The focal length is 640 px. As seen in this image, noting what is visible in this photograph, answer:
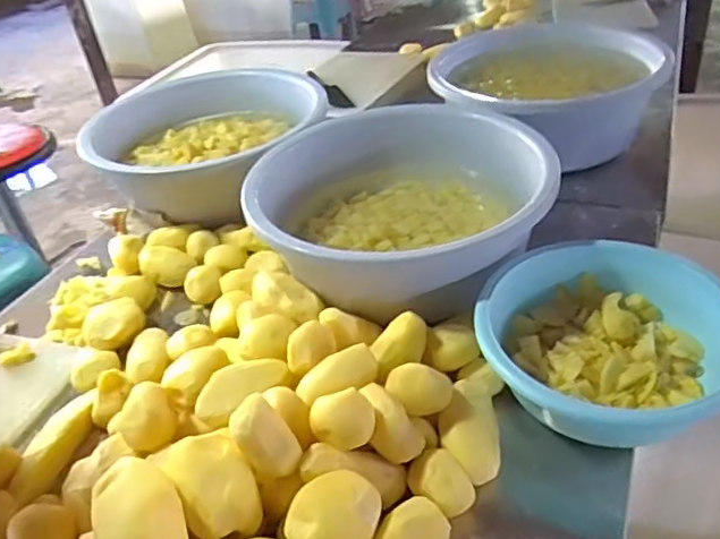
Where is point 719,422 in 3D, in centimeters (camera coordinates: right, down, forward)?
(57.7, 24.7, 100.7)

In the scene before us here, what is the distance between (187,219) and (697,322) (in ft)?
2.452

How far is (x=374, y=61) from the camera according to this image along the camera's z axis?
1.597 m

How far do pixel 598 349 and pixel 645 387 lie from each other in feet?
0.233

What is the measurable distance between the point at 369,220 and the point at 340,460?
0.445 meters

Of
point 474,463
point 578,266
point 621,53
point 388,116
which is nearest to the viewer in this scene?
point 474,463

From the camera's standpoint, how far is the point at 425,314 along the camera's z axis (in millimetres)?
791

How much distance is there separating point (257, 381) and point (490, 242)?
12.38 inches

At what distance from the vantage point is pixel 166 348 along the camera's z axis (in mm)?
808

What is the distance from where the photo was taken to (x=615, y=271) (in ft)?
2.519

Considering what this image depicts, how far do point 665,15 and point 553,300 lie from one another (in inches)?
51.13

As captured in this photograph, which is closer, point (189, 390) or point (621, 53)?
point (189, 390)

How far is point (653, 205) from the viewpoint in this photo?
3.345 feet

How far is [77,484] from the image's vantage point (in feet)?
2.087

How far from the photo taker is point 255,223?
0.800 meters

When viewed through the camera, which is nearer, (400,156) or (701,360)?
(701,360)

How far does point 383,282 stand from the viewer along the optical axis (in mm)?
778

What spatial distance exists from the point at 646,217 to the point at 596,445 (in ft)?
1.632

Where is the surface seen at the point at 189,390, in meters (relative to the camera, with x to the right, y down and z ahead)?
(-0.185, 0.132, 0.701)

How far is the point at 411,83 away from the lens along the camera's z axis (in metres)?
1.449

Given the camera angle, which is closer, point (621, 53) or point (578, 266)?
point (578, 266)

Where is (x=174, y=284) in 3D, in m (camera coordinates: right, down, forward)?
(-0.282, 0.023, 0.976)

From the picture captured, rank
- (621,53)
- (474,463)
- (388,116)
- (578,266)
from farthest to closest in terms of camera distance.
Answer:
(621,53)
(388,116)
(578,266)
(474,463)
